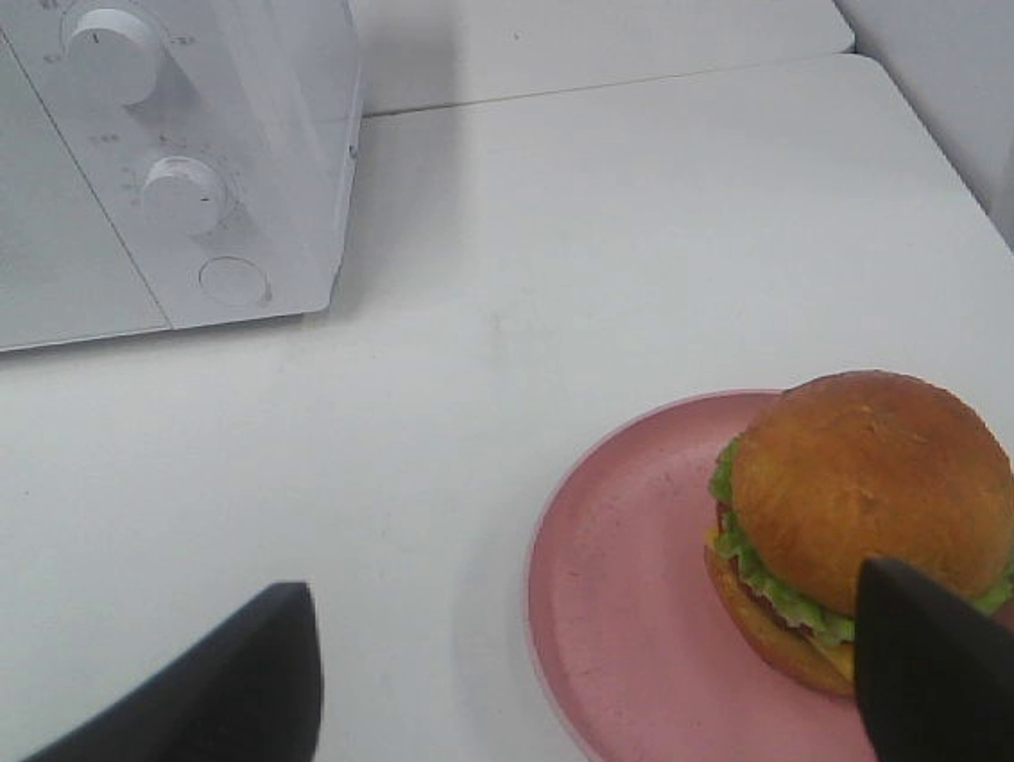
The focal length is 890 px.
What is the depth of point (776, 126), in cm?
64.9
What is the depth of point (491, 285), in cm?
55.6
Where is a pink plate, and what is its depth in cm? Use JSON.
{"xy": [629, 646], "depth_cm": 37.8}
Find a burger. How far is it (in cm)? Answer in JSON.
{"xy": [867, 524], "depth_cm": 31.1}
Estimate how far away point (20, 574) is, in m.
0.44
